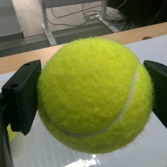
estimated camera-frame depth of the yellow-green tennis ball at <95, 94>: 0.074 m.
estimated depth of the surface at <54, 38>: 1.731 m.
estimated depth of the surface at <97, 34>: 1.833 m.
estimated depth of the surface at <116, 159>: 0.230 m.
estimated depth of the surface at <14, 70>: 0.393 m.
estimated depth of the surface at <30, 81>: 0.086 m.
